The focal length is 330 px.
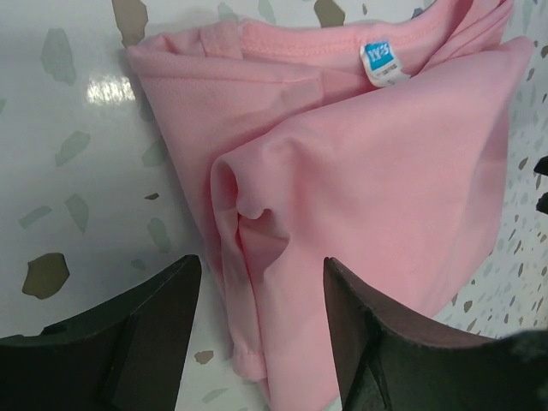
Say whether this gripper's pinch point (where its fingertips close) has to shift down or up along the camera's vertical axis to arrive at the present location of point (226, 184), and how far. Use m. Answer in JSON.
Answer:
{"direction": "up", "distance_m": 0.034}

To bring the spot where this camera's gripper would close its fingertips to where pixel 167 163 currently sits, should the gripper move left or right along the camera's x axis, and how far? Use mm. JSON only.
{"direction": "left", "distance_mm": 40}

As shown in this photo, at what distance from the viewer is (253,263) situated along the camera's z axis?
0.15 metres

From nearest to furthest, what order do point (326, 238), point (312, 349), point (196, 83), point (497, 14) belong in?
point (196, 83)
point (326, 238)
point (312, 349)
point (497, 14)

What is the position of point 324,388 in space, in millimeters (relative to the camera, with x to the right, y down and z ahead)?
(28, 112, 207)

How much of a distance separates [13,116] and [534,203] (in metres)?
0.49

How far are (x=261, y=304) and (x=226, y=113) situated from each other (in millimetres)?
88

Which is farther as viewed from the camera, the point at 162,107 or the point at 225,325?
the point at 225,325

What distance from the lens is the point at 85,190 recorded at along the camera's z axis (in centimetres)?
12.7

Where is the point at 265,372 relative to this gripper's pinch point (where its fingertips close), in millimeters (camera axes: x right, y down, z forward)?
(0, 65, 31)

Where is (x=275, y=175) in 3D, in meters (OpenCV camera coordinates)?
(-0.002, -0.012, 0.126)

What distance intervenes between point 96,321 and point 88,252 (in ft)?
0.22

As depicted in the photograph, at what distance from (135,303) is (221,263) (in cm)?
7.2

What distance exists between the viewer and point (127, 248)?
0.464 ft

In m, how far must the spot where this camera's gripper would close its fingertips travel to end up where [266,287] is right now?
0.01

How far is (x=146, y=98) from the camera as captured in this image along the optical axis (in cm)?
13.1

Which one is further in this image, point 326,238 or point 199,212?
point 326,238

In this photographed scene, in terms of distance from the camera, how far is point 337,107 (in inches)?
5.70

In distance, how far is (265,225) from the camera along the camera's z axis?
139 mm

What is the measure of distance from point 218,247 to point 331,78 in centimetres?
10.5

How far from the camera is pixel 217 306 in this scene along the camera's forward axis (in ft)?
0.57

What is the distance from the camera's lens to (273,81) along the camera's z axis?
142 millimetres

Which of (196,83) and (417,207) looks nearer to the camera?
(196,83)

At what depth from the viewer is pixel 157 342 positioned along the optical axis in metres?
0.10

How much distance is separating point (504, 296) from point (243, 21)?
0.45 m

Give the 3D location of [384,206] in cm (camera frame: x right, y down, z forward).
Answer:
(5.6, -0.1, 17.8)

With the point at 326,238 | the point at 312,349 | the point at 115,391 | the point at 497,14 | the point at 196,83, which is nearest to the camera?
the point at 115,391
